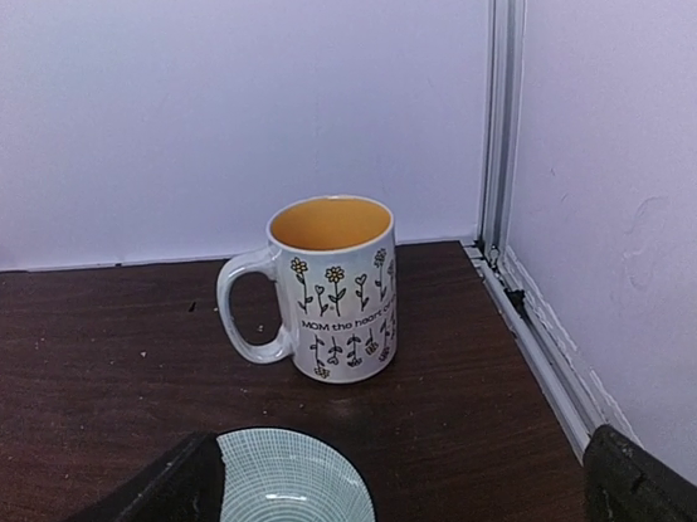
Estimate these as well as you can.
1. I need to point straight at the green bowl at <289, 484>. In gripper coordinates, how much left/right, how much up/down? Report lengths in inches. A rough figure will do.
You'd move 2 inches to the left and 4 inches down.
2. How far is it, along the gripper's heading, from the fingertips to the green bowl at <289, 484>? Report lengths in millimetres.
Roughly 61 millimetres.
